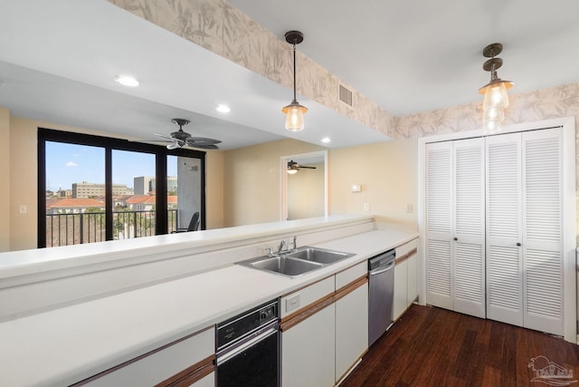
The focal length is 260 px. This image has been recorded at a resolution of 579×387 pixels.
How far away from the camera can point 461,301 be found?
9.68 ft

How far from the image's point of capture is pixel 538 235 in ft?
8.27

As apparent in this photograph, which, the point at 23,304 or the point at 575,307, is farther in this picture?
the point at 575,307

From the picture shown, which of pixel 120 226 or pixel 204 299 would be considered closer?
pixel 204 299

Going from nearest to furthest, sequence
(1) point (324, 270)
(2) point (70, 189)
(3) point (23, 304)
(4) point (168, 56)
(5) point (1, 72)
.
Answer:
(3) point (23, 304)
(4) point (168, 56)
(1) point (324, 270)
(5) point (1, 72)
(2) point (70, 189)

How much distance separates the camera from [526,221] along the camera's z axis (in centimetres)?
257

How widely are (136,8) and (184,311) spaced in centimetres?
127

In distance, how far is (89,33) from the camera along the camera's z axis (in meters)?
1.15

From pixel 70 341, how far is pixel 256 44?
64.3 inches

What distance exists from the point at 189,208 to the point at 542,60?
5.92 m

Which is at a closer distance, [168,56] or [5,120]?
[168,56]

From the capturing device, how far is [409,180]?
3297 mm

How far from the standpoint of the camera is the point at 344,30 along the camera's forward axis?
1.62m

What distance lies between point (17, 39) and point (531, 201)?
156 inches

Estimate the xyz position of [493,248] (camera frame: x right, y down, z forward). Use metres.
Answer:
(2.19, 0.59, 2.76)

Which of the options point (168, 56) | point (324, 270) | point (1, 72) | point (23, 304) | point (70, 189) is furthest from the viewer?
point (70, 189)

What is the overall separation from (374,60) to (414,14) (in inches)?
19.8

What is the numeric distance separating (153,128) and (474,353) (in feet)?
16.0

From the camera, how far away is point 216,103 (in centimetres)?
205

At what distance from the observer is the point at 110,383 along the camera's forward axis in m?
0.82

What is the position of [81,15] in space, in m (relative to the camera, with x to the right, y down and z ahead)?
(-0.84, -0.72, 1.04)

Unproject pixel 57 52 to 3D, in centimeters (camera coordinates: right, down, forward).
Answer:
(-116, -70, 128)

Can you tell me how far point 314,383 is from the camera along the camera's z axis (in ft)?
5.19
